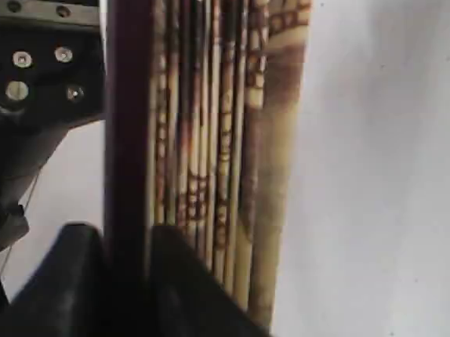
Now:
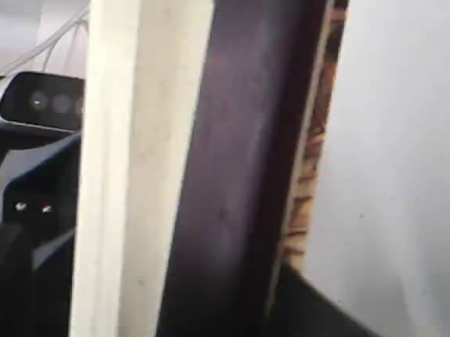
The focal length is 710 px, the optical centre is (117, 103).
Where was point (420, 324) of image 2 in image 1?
[376, 98]
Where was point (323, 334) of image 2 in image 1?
on the gripper
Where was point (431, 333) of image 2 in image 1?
[387, 104]
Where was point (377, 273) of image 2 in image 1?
[335, 58]
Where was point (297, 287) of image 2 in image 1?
on the gripper
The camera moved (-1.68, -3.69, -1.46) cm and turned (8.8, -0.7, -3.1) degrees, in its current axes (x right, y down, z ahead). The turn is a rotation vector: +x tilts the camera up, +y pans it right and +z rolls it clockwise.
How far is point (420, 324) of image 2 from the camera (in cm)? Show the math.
Same point in image 1: (376, 98)
Lens distortion: small
With the camera's turn undone = (376, 98) rotated by (-8.8, 0.7, 3.1) degrees = (386, 223)
Disparity in y = 223 - 324 = -101 px
Pixels from centre = 223 - 103 = 120 px
Depth = (focal length × move down - pixels from centre × move ahead) / disparity = (710 × (-3.69) - 120 × (-1.46)) / (-101) = (-2619.9 - (-175.2)) / (-101) = -2444.7 / (-101) = 24.2 cm
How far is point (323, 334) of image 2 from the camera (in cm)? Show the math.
Same point in image 1: it moves with the camera, so can't triangulate
Estimated depth ≈ 8.0 cm
